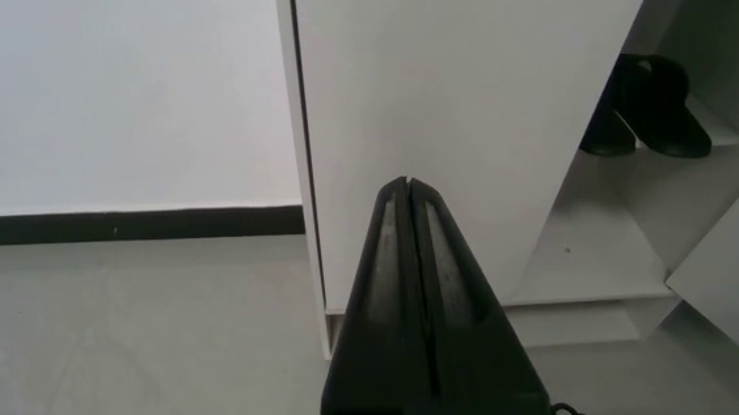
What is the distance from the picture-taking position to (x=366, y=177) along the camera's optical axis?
0.42m

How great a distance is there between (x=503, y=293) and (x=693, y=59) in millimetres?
441

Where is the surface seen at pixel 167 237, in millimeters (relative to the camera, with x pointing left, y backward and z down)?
(418, -885, 62)

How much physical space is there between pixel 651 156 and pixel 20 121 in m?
1.03

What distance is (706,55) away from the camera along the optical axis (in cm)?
59.2

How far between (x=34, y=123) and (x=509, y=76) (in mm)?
747

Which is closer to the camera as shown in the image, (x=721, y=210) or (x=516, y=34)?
(x=516, y=34)

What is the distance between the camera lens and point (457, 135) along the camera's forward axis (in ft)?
1.30

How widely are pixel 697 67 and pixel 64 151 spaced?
1013 mm

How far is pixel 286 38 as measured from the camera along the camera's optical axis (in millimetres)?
312

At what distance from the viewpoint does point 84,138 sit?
2.369 ft

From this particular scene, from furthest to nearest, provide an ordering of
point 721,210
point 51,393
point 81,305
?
point 81,305
point 51,393
point 721,210

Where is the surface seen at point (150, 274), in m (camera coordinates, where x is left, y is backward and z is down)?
(0.427, -0.832, 0.130)

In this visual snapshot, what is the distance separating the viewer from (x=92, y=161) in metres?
0.76

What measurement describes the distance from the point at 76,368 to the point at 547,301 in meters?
0.77

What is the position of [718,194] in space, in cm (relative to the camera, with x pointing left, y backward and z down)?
(-48.1, -57.9, -1.8)

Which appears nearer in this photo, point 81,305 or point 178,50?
point 178,50

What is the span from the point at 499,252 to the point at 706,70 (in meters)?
0.41

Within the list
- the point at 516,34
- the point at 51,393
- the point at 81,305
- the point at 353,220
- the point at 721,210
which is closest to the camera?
the point at 516,34

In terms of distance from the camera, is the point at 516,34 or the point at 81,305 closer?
the point at 516,34

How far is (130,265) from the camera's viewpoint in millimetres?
845

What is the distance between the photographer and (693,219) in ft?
2.04

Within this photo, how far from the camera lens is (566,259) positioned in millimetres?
687
